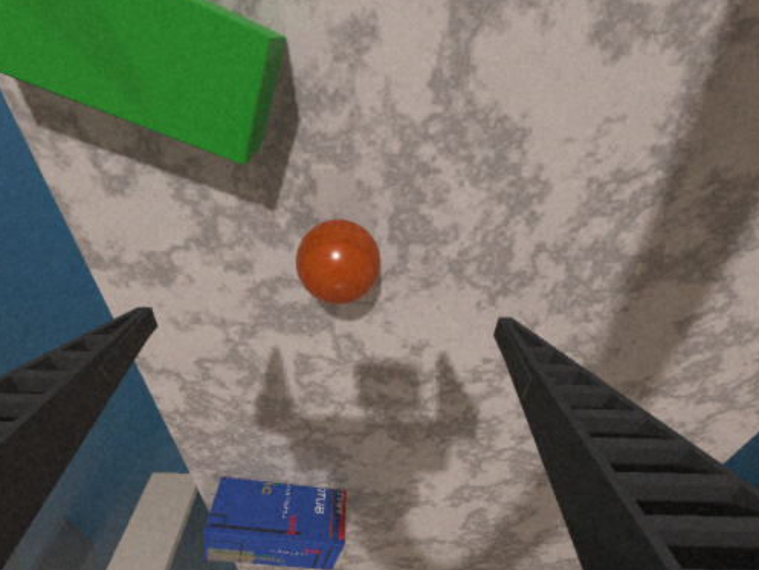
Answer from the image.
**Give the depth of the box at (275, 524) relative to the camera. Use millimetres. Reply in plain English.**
Roughly 338 mm.

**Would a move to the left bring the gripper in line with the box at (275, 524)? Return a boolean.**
True

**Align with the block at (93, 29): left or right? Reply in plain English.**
Pretty sure it's left.

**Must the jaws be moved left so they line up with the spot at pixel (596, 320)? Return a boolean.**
False

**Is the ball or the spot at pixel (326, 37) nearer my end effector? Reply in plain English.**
The ball.

